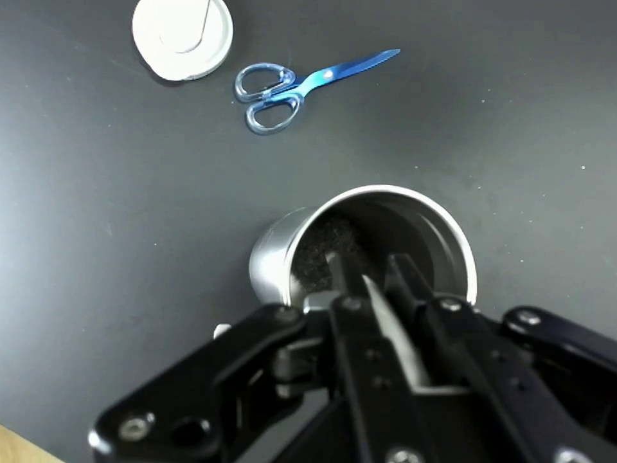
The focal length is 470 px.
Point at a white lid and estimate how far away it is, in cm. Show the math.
Position in the image: (182, 27)
Edge pixels: (134, 40), (231, 40)
Size in pixels = 231 - 134 = 97 px
Real size ≈ 8.4 cm
Distance = focal length × real size / size in pixels = 470 × 8.4 / 97 = 40.7 cm
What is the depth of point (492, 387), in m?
0.088
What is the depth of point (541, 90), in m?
0.467
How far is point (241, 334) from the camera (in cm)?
11.2
